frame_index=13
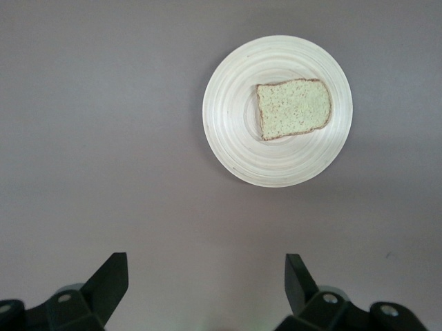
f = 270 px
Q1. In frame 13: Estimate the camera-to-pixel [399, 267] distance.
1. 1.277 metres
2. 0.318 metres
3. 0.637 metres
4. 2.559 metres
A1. 3

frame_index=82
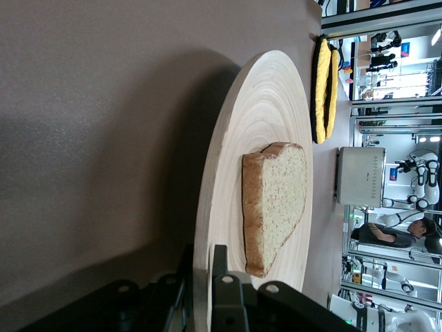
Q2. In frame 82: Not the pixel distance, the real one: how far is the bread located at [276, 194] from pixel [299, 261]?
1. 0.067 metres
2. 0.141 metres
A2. 2

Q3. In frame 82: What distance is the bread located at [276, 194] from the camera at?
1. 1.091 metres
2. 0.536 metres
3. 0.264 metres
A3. 3

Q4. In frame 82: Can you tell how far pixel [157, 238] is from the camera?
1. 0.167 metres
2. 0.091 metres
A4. 1

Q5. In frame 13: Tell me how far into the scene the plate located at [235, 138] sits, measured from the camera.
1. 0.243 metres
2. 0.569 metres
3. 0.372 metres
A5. 2

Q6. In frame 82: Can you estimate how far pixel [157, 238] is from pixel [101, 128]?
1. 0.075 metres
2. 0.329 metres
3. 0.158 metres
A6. 1

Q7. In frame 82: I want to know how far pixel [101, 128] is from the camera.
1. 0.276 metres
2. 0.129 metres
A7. 2

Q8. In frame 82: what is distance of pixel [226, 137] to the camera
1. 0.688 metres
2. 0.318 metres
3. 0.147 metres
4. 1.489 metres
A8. 3

